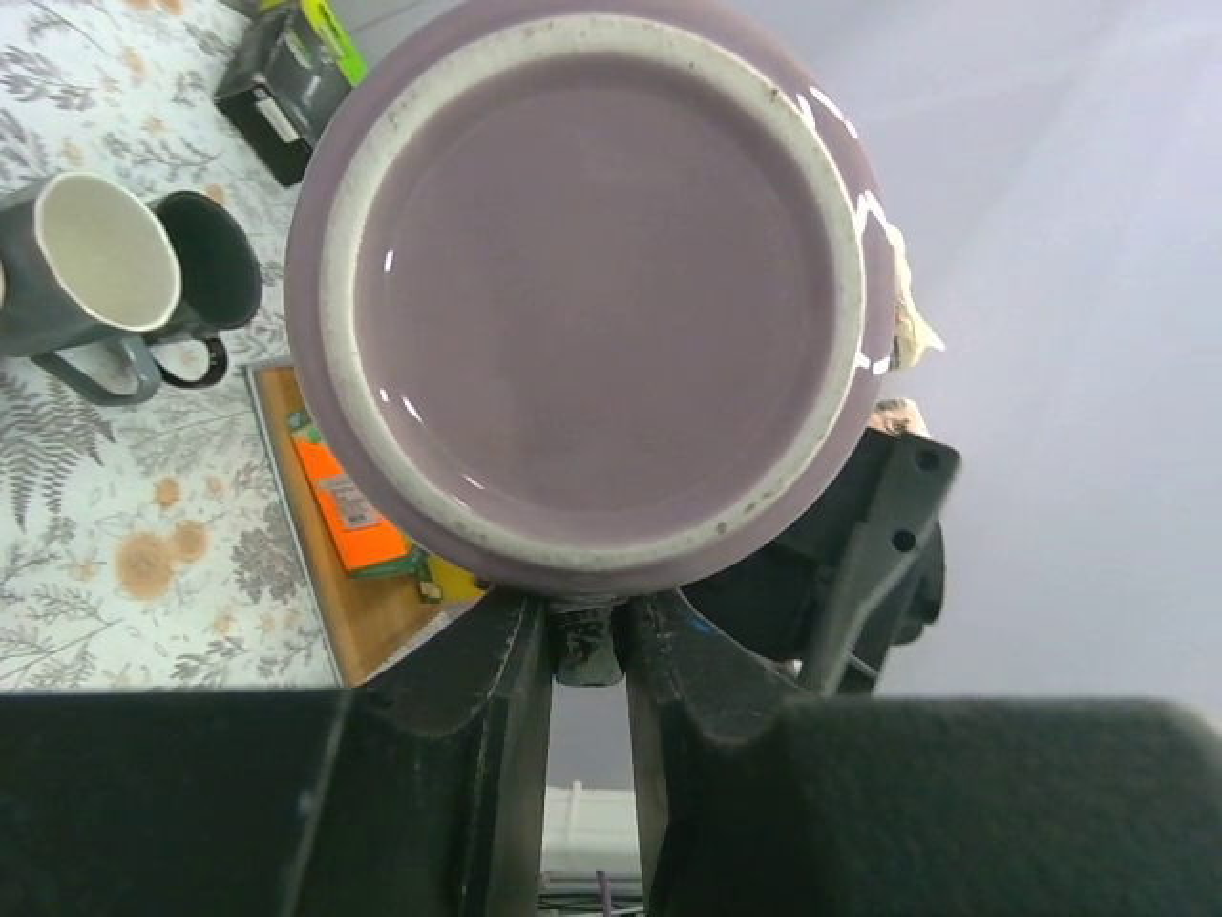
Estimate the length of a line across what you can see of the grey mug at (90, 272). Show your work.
Physical size ≈ 12.1 cm
Opposite edges: (90, 174), (90, 400)
Size in the image = 400 - 174 = 226 px
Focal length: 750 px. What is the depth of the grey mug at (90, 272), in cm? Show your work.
Depth = focal length × physical size / size in the image = 750 × 12.1 / 226 = 40.2 cm
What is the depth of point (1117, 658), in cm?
72.1
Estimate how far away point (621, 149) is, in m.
0.093
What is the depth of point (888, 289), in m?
0.096
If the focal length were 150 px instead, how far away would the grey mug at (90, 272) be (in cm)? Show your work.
Depth = focal length × physical size / size in the image = 150 × 12.1 / 226 = 8.0 cm
